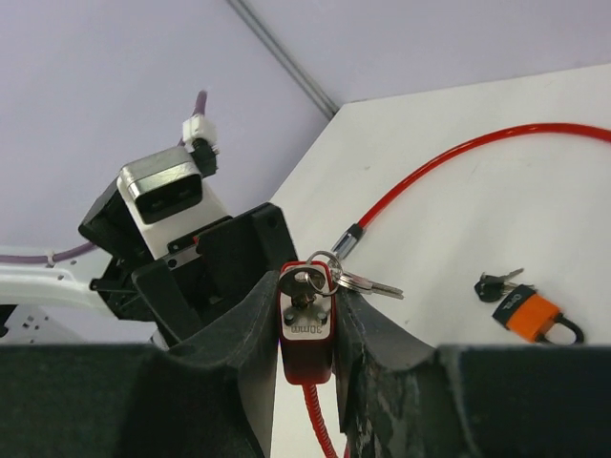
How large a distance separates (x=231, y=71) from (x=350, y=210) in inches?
19.43

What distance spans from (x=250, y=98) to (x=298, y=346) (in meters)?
0.914

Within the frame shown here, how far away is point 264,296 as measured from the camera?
112mm

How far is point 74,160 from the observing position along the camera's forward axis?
0.787 m

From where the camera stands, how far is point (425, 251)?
0.507 m

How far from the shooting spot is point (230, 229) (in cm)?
25.1

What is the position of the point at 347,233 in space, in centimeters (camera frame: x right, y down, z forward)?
(6.3, 0.0, 61.0)

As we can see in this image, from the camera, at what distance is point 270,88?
0.961m

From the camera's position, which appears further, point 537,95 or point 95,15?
point 95,15

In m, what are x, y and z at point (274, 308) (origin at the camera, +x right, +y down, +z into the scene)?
(-0.011, 0.023, 0.116)

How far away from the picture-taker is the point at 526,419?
0.030m

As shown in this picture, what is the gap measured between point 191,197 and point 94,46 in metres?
0.732

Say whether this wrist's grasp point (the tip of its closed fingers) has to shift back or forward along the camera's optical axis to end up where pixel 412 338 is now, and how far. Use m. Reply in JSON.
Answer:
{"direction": "back", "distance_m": 0.067}

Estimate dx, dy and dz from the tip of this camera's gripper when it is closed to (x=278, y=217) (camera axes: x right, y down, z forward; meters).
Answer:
(-0.020, -0.030, 0.110)

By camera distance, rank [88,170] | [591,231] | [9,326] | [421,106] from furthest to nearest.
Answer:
[88,170], [421,106], [9,326], [591,231]

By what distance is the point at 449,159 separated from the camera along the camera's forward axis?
1.922 ft

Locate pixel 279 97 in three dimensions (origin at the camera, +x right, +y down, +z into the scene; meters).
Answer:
(-0.078, -0.355, 0.978)

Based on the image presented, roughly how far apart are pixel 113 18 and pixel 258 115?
366 mm

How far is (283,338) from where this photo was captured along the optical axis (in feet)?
0.391

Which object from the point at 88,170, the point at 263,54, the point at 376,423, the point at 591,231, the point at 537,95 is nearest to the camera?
the point at 376,423

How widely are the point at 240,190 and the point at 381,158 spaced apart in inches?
16.22

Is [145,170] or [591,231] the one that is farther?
[591,231]

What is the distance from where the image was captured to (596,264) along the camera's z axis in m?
0.354

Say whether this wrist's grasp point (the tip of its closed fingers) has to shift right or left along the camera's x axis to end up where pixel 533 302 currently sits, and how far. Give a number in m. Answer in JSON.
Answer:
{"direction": "right", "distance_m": 0.213}

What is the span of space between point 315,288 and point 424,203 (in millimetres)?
480

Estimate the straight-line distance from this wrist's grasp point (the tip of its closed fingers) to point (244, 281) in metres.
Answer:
0.118

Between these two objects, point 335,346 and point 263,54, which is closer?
point 335,346
